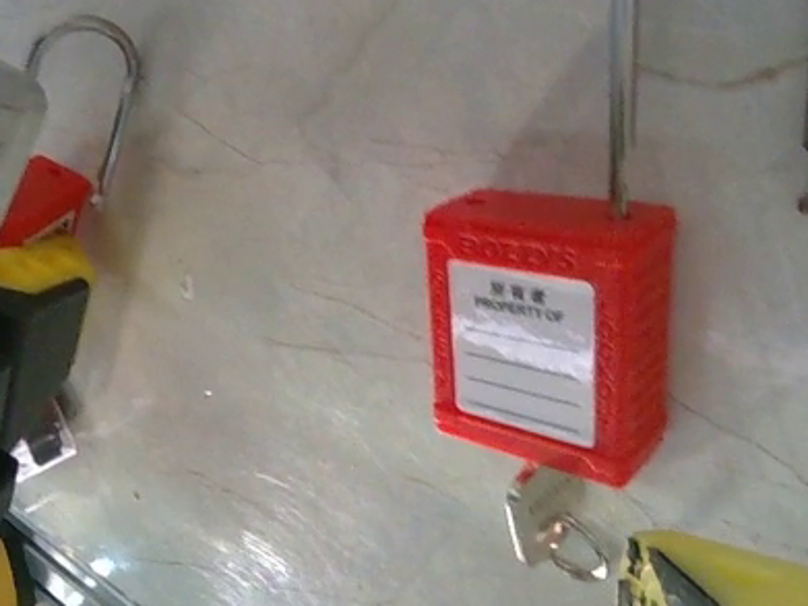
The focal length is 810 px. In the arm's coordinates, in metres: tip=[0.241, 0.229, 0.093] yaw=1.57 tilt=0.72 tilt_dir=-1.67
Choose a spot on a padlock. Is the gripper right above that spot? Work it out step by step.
Padlock: at (550, 286)
Going straight down, the gripper lands at: (559, 366)
Offset right in the picture ≈ -0.003 m
Offset up in the picture ≈ 0.014 m
Picture right, in the arm's axes = (cos(yaw), sin(yaw)) = (cos(1.57), sin(1.57)) = (0.001, 1.000)
Picture up, in the arm's axes = (-sin(yaw), cos(yaw)) = (-1.000, 0.001)
Move = offset right · picture right + offset up · picture up = -0.003 · (0.001, 1.000) + 0.014 · (-1.000, 0.001) = (-0.014, -0.003) m
Goal = tip + move = (0.241, 0.229) + (-0.014, -0.003) = (0.227, 0.226) m
Distance to move = √((-0.014)² + (-0.003)²) = 0.014 m
Lined up (within 0.02 m)? 0.014 < 0.02, so yes
